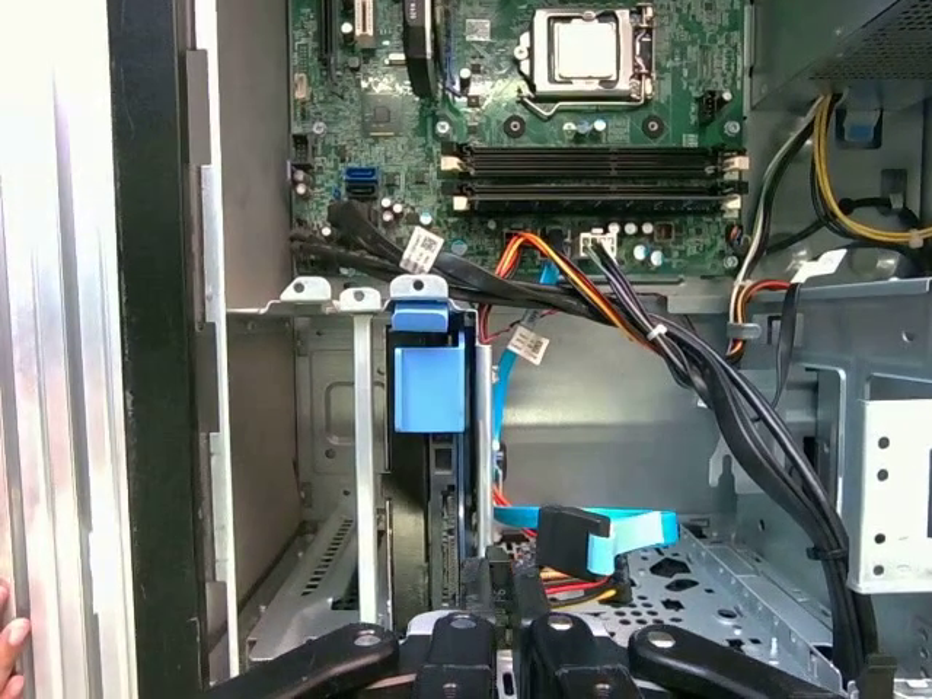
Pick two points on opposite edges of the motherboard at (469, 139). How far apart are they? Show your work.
Actual span ≈ 24.2 cm
Endpoints: (291, 139), (743, 139)
Apparent span = 743 - 291 = 452 px
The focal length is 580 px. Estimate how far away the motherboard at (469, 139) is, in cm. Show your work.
Depth = focal length · actual span / apparent span = 580 · 24.2 / 452 = 31.1 cm
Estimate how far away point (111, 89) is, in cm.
15.2
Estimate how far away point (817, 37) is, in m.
0.26
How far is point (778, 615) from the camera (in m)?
0.23
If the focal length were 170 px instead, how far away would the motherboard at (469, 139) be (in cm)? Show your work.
Depth = focal length · actual span / apparent span = 170 · 24.2 / 452 = 9.1 cm
